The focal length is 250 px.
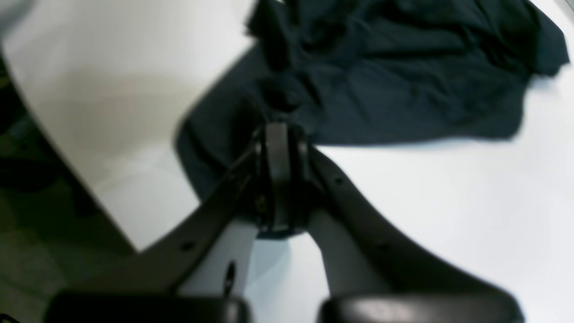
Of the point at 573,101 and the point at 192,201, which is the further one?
the point at 573,101

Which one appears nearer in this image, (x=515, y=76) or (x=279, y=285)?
(x=279, y=285)

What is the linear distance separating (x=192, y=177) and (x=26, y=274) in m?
0.992

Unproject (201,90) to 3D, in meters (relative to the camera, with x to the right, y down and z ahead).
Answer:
(-0.075, -0.062, 0.212)

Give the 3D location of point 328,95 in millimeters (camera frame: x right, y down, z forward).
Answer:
(37, -61, 225)

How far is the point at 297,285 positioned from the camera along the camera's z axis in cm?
18.3

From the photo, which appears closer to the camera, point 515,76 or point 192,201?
point 192,201

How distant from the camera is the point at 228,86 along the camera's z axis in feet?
0.701

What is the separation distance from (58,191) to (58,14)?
0.862 metres

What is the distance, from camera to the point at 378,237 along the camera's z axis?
0.198 ft

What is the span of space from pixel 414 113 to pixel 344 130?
2.88 inches

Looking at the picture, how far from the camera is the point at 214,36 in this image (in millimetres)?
228

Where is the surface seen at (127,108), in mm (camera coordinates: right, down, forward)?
(-131, -44, 199)

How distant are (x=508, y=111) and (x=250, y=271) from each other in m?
0.297

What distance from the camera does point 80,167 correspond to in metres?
0.183

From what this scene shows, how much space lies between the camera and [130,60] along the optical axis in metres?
0.210

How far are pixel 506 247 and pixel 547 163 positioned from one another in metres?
0.106

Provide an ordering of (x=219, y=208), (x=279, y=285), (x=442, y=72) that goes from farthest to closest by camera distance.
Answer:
(x=442, y=72) → (x=279, y=285) → (x=219, y=208)

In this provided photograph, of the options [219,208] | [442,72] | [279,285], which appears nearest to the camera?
[219,208]

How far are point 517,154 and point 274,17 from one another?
27.6 centimetres

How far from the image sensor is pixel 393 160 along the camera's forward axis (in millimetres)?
222

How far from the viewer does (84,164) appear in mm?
184

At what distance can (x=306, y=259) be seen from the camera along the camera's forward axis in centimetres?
18.8
